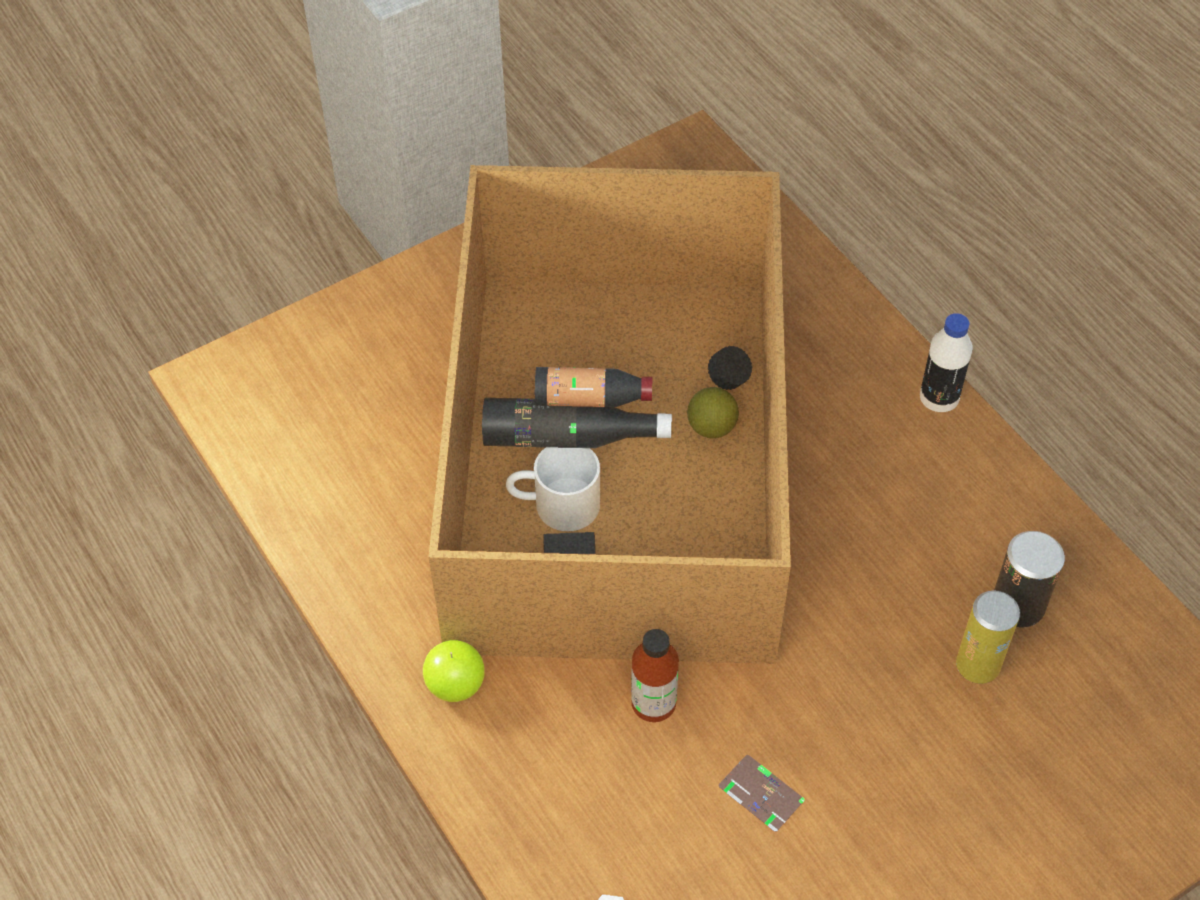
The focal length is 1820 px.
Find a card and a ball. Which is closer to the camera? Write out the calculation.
Card: pixel (761, 793), depth: about 208.3 cm
Ball: pixel (713, 412), depth: about 232.1 cm
Depths: 208.3 < 232.1
Closer to the camera: card
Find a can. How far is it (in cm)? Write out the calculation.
Pixel: (1031, 574)
Endpoints: (1000, 570), (1053, 587)
Size in pixels = sqrt((1053 - 1000)^2 + (587 - 570)^2) = 56 px
True size: about 6.4 cm
Distance = focal length * true size / size in pixels = 1820 * 6.4 / 56 = 208.0 cm
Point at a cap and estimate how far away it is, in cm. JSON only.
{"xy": [729, 367], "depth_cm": 233.2}
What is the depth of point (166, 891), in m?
2.90
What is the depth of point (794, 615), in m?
2.22
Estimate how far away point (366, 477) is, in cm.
234.3
